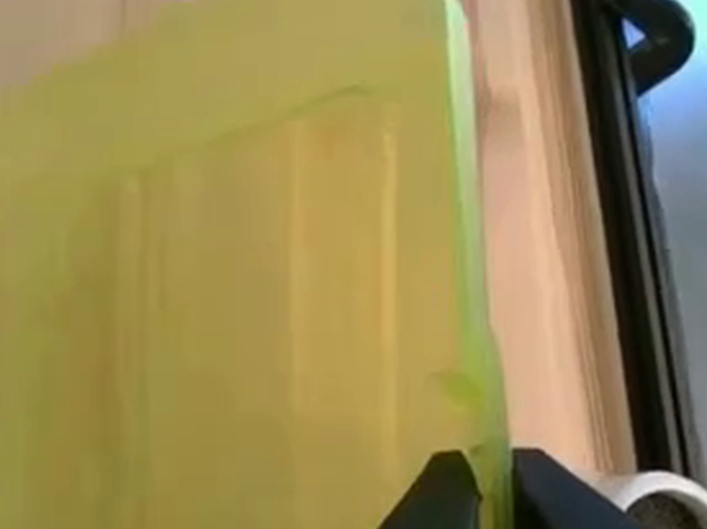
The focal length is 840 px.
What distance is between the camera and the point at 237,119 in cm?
21.0

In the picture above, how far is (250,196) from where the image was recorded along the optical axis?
0.20 meters

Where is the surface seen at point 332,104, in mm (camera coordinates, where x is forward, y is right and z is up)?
(202, -4, 37)

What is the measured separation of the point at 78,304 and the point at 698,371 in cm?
195.0

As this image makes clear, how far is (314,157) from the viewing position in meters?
0.20

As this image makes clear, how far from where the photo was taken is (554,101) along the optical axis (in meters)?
0.45

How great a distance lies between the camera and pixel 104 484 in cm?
20.1

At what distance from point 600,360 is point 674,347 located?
53 millimetres

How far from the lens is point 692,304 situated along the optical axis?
2.02 meters

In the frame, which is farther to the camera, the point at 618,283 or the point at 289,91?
the point at 618,283

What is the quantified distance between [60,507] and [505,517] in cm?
14.5

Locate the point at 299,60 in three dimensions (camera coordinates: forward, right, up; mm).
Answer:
(207, -12, 48)

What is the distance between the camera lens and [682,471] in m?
0.39

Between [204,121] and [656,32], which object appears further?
[656,32]

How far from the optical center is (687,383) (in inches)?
16.63

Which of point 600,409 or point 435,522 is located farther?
point 600,409

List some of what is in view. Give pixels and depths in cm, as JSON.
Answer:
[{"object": "white pot", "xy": [656, 504], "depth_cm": 28.1}]
